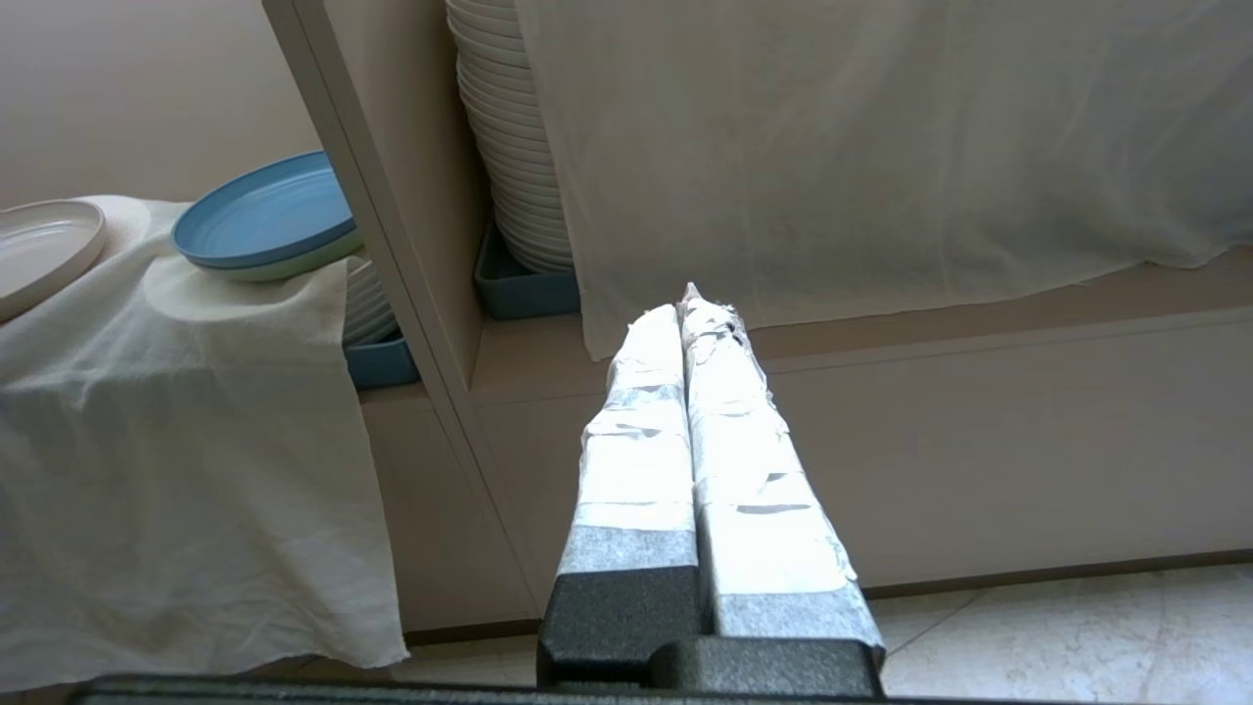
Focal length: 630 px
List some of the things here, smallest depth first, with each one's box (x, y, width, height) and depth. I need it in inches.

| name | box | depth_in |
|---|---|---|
| white plate | [449, 18, 82, 59] | 16.8 |
| white plate | [458, 43, 76, 49] | 17.2 |
| white plate | [458, 55, 79, 51] | 17.5 |
| white cloth | [516, 0, 737, 359] | 18.2 |
| blue tray | [345, 333, 75, 57] | 18.5 |
| white cloth | [0, 197, 406, 493] | 19.3 |
| blue tray | [474, 217, 106, 103] | 20.5 |
| blue plate | [172, 152, 182, 116] | 22.3 |
| white plate | [0, 201, 106, 120] | 22.9 |

